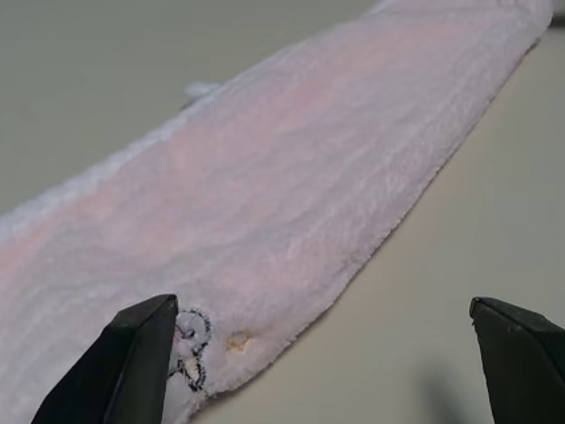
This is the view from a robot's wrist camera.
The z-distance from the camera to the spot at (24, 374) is 0.125m.
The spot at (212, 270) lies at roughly 0.156m from the camera.
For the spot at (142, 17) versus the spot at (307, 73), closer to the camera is the spot at (307, 73).
